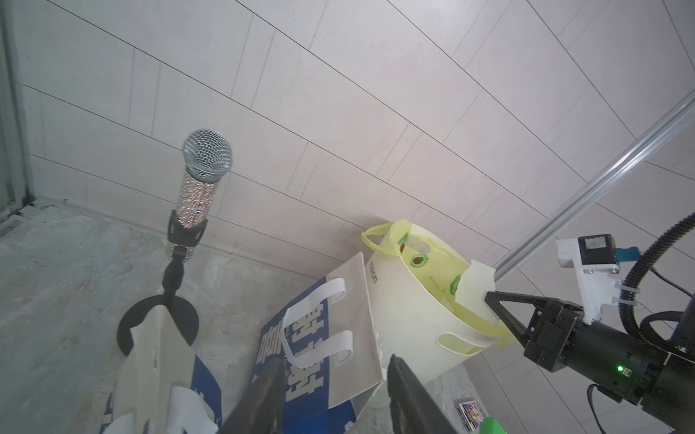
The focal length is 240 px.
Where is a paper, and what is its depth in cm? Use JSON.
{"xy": [476, 284], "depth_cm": 38.3}
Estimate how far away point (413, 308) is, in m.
0.373
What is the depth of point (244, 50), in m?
0.422
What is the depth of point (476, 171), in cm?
60.0
